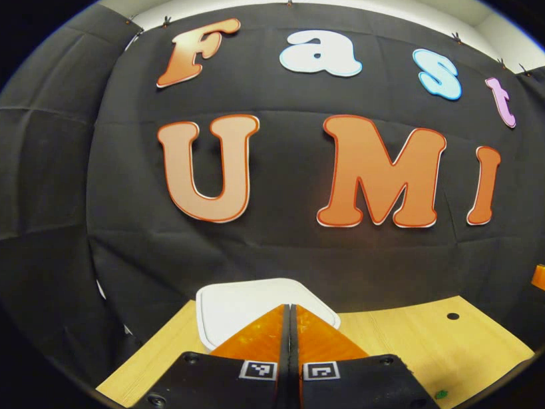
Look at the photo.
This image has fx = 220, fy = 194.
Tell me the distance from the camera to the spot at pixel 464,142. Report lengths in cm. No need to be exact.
45 centimeters
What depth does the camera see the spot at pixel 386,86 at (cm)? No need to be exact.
47 centimeters
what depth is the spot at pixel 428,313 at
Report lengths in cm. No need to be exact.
57 centimeters
